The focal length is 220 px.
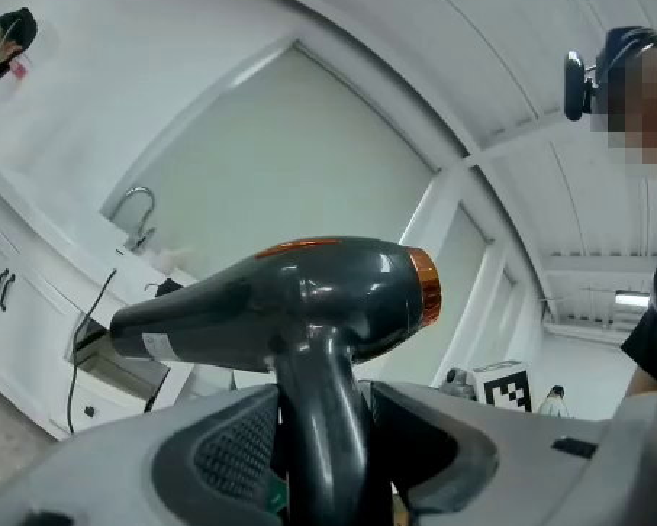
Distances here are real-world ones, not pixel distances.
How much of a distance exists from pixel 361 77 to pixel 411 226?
121.3cm

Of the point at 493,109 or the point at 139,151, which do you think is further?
the point at 493,109

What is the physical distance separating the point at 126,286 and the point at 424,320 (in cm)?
67.3

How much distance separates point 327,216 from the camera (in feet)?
4.42

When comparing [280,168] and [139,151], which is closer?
[139,151]

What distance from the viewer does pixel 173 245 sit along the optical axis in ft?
3.20

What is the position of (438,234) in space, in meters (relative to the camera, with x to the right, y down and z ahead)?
(0.806, -0.220, 1.512)

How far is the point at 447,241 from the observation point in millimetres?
1779

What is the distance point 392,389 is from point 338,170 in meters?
1.47

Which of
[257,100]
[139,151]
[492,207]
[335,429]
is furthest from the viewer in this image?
[492,207]

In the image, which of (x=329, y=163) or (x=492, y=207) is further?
(x=492, y=207)

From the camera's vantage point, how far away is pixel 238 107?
3.713ft

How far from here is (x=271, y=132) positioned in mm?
1217

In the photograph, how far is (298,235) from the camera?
4.151 feet

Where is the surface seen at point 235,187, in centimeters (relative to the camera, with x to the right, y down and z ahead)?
(-50.5, -42.0, 112.3)

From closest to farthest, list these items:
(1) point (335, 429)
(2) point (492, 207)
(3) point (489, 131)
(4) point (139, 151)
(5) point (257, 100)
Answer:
1. (1) point (335, 429)
2. (4) point (139, 151)
3. (5) point (257, 100)
4. (3) point (489, 131)
5. (2) point (492, 207)

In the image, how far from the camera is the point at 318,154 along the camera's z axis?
1.34m

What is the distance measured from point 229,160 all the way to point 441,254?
5.586ft

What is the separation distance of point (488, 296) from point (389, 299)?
2232mm

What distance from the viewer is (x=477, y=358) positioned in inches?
75.36

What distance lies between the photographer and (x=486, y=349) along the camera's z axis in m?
1.99

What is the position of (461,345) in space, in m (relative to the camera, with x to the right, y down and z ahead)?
(1.174, 0.709, 1.672)

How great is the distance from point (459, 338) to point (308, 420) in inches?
83.00
